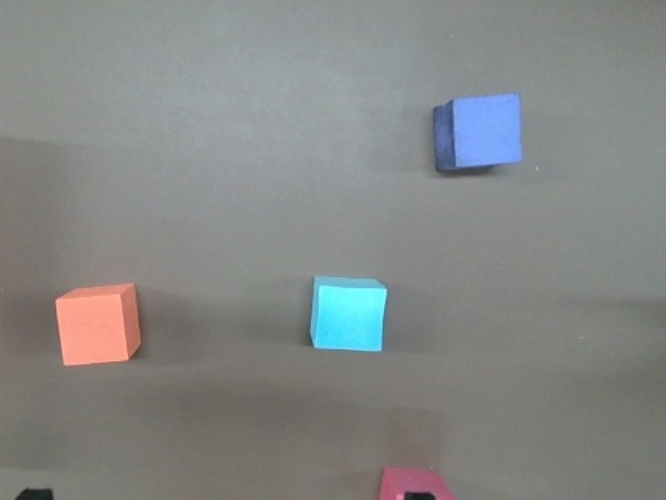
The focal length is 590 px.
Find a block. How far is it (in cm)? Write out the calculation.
Position in the image: (346, 305)
Opposite edges: (313, 311), (383, 316)
Size in pixels = √((383 − 313)² + (316 − 311)²) = 70 px
Actual size ≈ 6.3 cm
Distance = focal length × actual size / size in pixels = 590 × 6.3 / 70 = 53.1 cm
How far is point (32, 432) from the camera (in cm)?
60.8
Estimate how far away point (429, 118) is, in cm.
56.5
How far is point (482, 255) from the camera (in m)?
0.585
